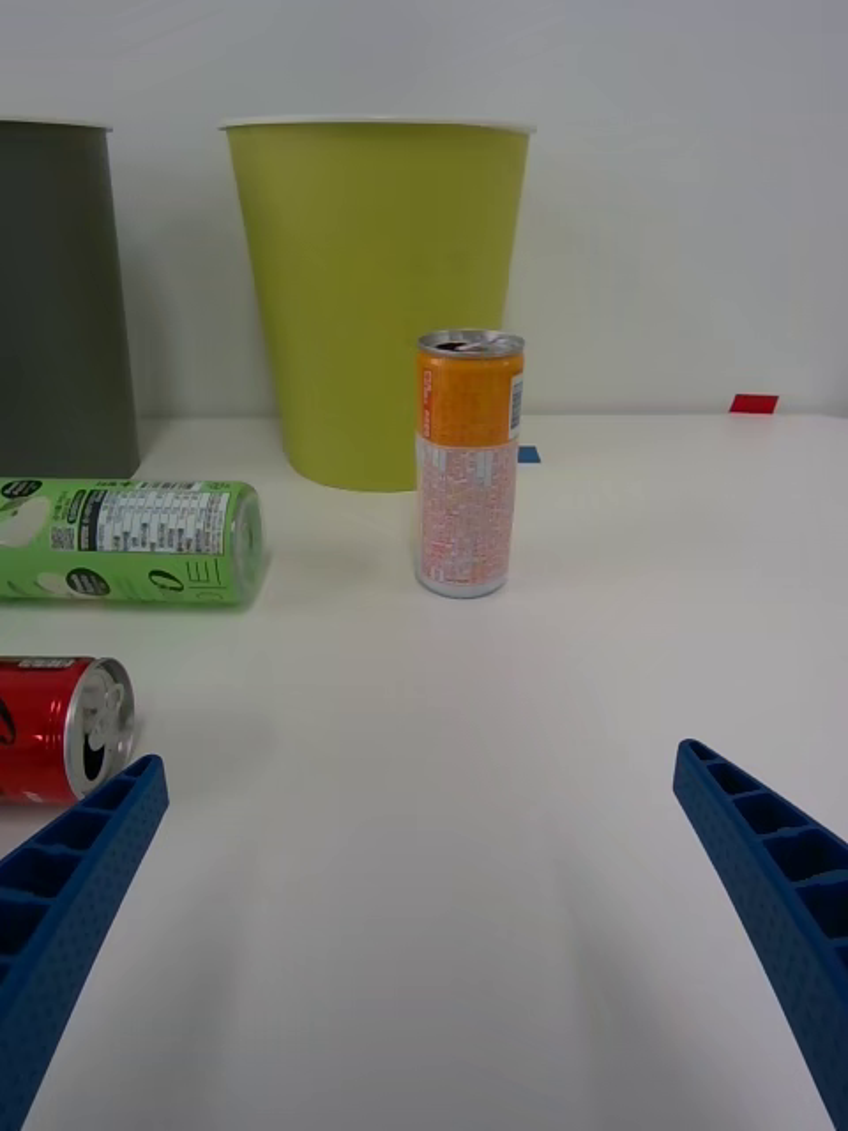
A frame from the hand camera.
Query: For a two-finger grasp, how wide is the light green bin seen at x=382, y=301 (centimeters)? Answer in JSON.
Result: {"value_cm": 16.8}
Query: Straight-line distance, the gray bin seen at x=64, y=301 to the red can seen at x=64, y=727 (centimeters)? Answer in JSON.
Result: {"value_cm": 31.4}
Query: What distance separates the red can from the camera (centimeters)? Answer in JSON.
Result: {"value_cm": 22.9}
